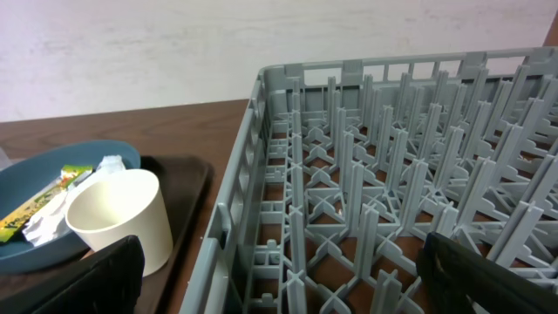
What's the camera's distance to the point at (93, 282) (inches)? approximately 2.8 inches
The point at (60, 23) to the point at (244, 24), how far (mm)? approximately 339 millimetres
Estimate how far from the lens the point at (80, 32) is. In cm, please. approximately 52.6 centimetres
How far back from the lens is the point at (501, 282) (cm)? approximately 6.3 centimetres
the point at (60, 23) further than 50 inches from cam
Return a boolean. false
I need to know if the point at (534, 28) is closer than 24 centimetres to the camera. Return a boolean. false
